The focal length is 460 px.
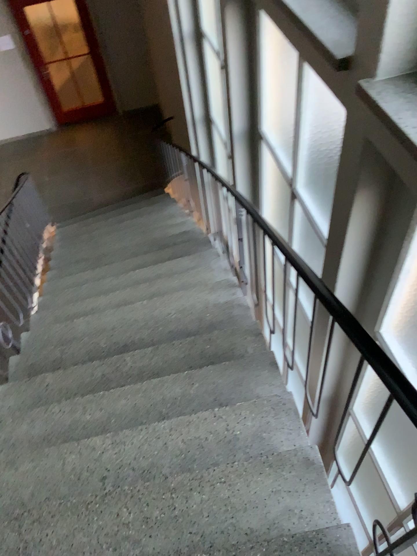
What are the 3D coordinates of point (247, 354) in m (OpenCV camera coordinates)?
(0.23, 0.46, 2.59)

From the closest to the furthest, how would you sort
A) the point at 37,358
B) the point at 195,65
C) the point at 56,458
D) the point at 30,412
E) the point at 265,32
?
the point at 56,458 < the point at 30,412 < the point at 265,32 < the point at 37,358 < the point at 195,65

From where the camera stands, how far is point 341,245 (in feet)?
5.84

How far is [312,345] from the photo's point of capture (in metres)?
1.83

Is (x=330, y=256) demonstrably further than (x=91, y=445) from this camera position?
No

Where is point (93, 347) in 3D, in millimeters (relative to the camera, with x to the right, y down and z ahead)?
(-730, 482, 2949)

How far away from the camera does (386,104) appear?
1.19m

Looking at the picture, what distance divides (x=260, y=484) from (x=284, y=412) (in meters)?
0.40

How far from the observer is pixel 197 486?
1.79m

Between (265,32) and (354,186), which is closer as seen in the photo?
(354,186)

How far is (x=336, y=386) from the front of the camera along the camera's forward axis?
253 cm

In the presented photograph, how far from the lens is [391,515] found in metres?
2.59

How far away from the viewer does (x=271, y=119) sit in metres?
2.99

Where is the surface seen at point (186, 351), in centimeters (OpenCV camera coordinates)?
(-12, 47, 272)

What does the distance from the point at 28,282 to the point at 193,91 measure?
99.7 inches

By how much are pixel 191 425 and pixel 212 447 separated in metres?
0.17

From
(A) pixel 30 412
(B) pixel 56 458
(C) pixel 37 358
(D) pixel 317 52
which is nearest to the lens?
(D) pixel 317 52

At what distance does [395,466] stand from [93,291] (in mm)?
2538

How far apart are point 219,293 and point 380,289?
1.57m

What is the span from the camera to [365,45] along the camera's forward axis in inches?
50.6

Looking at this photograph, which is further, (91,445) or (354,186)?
(91,445)

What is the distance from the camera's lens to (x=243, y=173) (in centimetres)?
358

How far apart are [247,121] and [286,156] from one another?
19.0 inches
